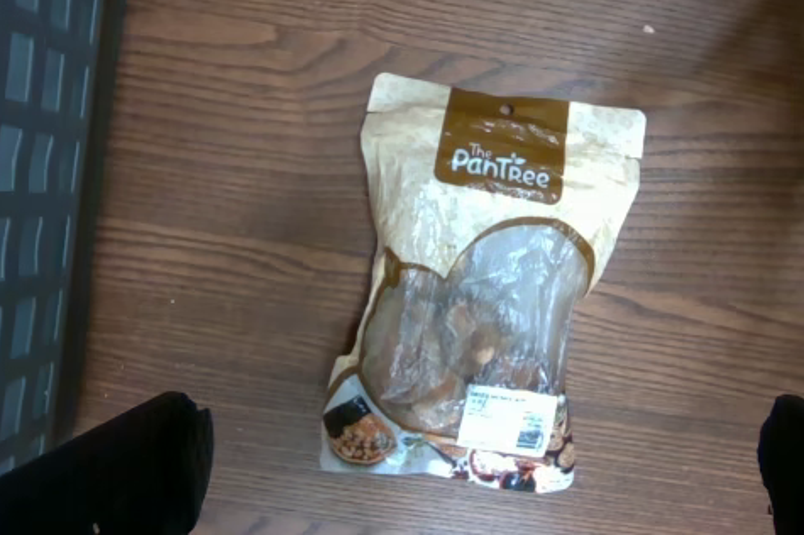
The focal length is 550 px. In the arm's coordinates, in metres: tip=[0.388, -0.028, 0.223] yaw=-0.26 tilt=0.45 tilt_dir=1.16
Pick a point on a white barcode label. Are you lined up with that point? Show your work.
White barcode label: at (508, 415)
Spot straight below the gripper: (441, 292)
Gap right in the picture ≈ 0.037 m
Gap up in the picture ≈ -0.066 m
Picture right, in the arm's axes = (cos(yaw), sin(yaw)) = (cos(-0.26), sin(-0.26)) = (0.966, -0.257)
Picture up, in the arm's axes = (-sin(yaw), cos(yaw)) = (0.257, 0.966)
Move = gap right × picture right + gap up × picture up = 0.037 × (0.966, -0.257) + (-0.066) × (0.257, 0.966) = (0.019, -0.073) m
Goal = tip + move = (0.388, -0.028) + (0.019, -0.073) = (0.407, -0.101) m
Length of the move = √(0.019² + (-0.073)²) = 0.075 m
Lined up (within 0.02 m)? 0.075 ≥ 0.02, so no
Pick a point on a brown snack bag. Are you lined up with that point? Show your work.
Brown snack bag: at (505, 171)
Spot straight below the gripper: (441, 292)
Gap right in the picture ≈ 0.033 m
Gap up in the picture ≈ 0.065 m
Picture right, in the arm's axes = (cos(yaw), sin(yaw)) = (cos(-0.26), sin(-0.26)) = (0.966, -0.257)
Picture up, in the arm's axes = (-sin(yaw), cos(yaw)) = (0.257, 0.966)
Move = gap right × picture right + gap up × picture up = 0.033 × (0.966, -0.257) + 0.065 × (0.257, 0.966) = (0.049, 0.054) m
Goal = tip + move = (0.388, -0.028) + (0.049, 0.054) = (0.437, 0.026) m
Length of the move = √(0.049² + 0.054²) = 0.073 m
Lined up (within 0.02 m)? 0.073 ≥ 0.02, so no
